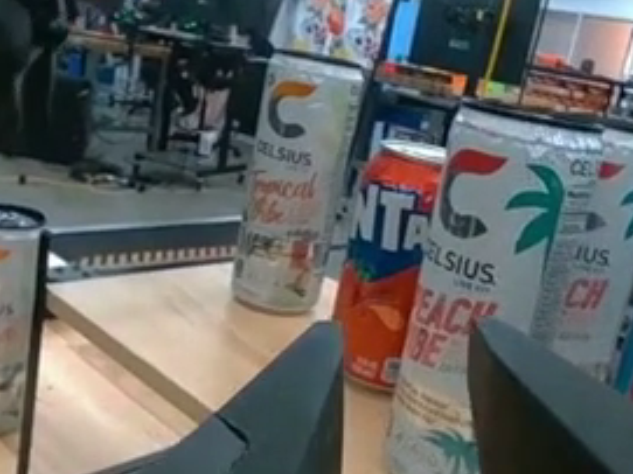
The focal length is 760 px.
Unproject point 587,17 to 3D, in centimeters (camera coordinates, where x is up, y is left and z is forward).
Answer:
(151.6, -187.0, 510.8)

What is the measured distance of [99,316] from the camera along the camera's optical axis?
1.379 ft

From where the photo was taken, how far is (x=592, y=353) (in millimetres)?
346

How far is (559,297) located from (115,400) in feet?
1.441

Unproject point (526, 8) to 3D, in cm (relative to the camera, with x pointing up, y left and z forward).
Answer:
(84.4, -77.5, 273.7)

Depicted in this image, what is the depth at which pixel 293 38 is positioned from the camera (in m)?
5.878

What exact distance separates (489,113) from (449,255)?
0.177 feet

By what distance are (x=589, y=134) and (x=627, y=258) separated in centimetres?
9.5

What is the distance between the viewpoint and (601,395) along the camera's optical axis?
0.259 ft

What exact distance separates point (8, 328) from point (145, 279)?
0.373 ft

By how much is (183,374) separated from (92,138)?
4.951 meters

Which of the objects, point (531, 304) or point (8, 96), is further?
point (8, 96)

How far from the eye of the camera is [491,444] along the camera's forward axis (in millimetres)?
95

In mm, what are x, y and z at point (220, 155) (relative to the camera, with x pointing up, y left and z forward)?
(559, 647, 5168)

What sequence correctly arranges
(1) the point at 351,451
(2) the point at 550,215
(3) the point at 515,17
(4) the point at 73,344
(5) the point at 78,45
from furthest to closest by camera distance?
(5) the point at 78,45, (3) the point at 515,17, (4) the point at 73,344, (1) the point at 351,451, (2) the point at 550,215

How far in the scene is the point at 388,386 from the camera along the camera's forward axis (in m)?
0.383

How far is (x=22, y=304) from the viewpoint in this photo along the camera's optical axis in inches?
20.68

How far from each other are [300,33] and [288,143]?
221.43 inches

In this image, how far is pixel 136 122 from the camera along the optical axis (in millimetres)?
5434

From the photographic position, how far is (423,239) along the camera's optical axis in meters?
0.357

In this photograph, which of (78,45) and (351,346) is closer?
(351,346)

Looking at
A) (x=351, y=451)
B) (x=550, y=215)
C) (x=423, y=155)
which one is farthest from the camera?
(x=423, y=155)

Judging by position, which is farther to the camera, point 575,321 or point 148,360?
point 148,360
